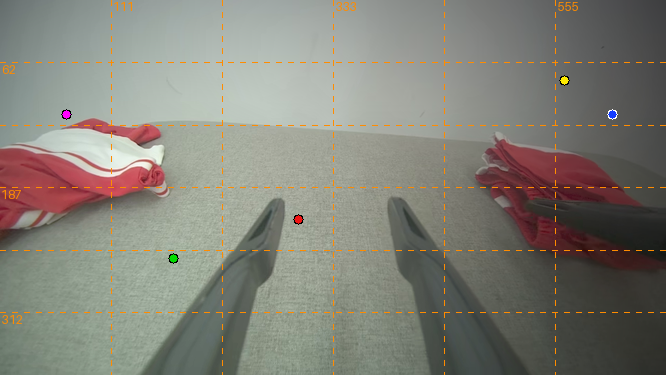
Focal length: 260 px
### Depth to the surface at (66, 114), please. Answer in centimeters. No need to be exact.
approx. 60 cm

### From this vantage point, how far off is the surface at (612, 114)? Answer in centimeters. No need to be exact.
approx. 63 cm

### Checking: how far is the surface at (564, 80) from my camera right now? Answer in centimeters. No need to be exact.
approx. 59 cm

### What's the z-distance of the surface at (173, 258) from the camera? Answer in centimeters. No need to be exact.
approx. 20 cm

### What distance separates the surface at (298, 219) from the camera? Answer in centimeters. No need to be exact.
approx. 25 cm

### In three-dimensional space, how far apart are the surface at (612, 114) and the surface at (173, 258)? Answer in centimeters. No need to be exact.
approx. 101 cm

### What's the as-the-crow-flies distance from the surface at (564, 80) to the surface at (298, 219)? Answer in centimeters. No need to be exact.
approx. 75 cm

